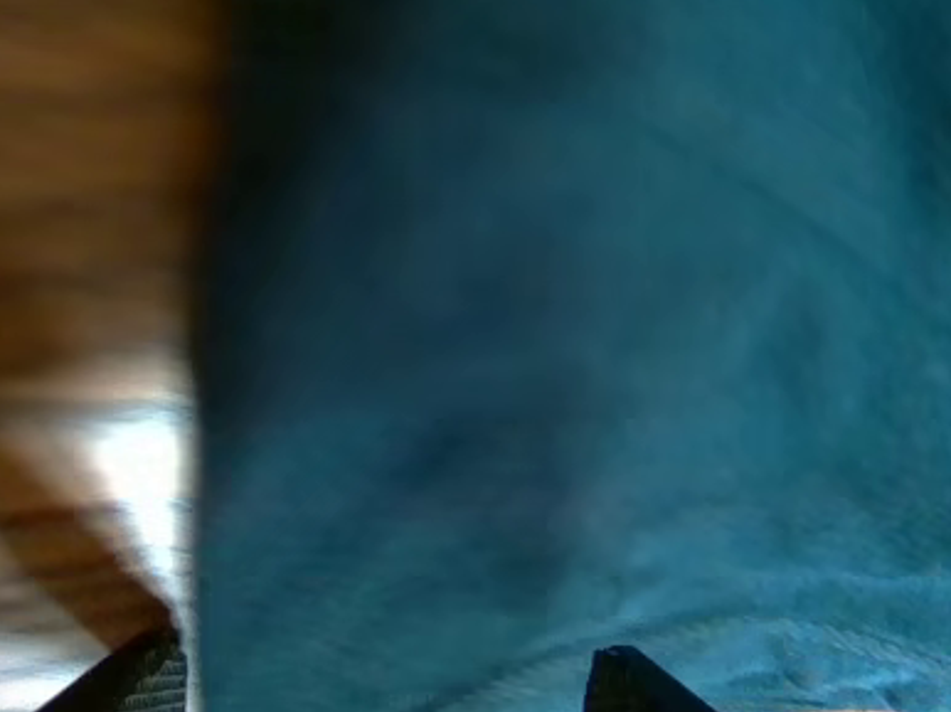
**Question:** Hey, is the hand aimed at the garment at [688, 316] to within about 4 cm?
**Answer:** No

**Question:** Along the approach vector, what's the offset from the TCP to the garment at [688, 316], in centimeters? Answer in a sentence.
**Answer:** Looking down the gripper's axis, the fingertips are behind the garment at [688, 316] by 1.4 cm.

